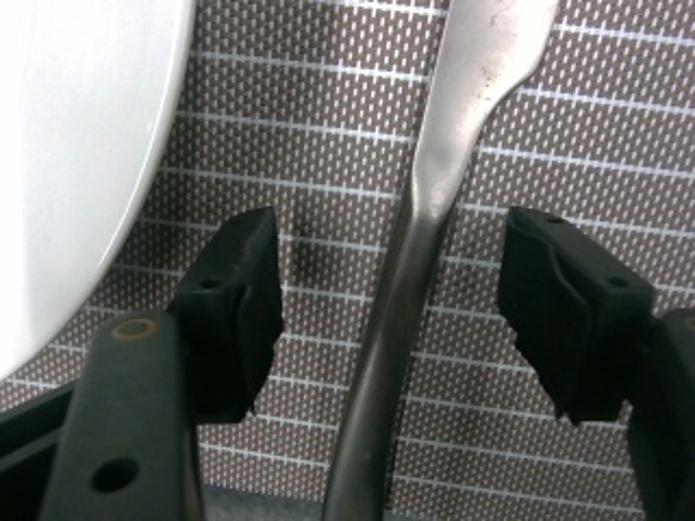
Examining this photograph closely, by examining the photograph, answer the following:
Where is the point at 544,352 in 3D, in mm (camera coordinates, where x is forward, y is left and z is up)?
(82, -35, -16)

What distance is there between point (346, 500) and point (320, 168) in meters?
0.09

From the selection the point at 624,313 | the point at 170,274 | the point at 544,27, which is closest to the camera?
the point at 624,313

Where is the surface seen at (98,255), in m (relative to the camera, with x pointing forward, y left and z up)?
(0.081, 0.043, 0.001)

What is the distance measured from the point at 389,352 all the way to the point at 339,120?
55 millimetres

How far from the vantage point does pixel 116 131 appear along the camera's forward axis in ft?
0.25

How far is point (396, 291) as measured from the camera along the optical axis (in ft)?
0.36

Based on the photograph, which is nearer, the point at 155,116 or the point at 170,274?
the point at 155,116

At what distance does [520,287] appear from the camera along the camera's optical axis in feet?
0.29

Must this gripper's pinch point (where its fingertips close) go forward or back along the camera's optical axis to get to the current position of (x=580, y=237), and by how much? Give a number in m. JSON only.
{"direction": "back", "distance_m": 0.029}

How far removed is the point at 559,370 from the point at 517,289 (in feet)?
0.06

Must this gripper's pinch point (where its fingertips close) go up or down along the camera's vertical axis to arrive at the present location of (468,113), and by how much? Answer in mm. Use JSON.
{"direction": "up", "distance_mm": 37}

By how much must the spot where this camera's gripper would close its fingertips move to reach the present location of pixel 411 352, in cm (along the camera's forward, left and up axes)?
(0.4, -0.3, -1.6)

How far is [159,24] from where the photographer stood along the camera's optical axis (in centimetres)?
6.9

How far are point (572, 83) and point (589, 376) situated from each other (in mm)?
61

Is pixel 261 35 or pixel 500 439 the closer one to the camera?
pixel 261 35

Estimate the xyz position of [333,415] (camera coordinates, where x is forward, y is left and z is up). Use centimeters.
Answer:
(12.5, 0.4, -4.1)

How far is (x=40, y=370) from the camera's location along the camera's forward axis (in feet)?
0.41

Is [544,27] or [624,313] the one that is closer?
[624,313]

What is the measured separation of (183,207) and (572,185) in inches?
3.50

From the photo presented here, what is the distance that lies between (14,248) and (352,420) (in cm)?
8.4

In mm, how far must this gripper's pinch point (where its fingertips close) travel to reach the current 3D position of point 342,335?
20

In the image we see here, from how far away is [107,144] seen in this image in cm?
7.7

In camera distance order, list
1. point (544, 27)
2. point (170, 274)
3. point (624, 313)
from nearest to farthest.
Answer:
1. point (624, 313)
2. point (544, 27)
3. point (170, 274)

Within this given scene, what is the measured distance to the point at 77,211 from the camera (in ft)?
0.27

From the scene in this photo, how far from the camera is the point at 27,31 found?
86mm

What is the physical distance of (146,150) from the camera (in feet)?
0.24
